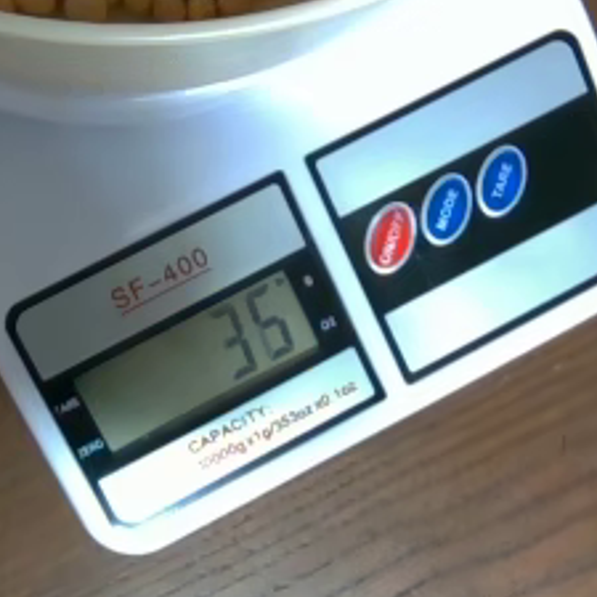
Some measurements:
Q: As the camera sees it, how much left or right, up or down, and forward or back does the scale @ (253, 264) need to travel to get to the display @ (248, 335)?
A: left by 1 mm; down by 16 mm; forward by 2 mm
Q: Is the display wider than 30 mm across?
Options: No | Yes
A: No
